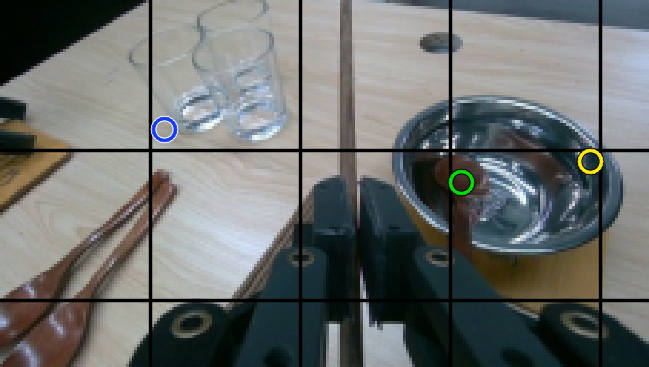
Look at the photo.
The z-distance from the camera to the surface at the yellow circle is 21 cm.
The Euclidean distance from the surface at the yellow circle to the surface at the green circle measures 8 cm.
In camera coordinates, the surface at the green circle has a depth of 24 cm.
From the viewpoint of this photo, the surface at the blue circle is 37 cm away.
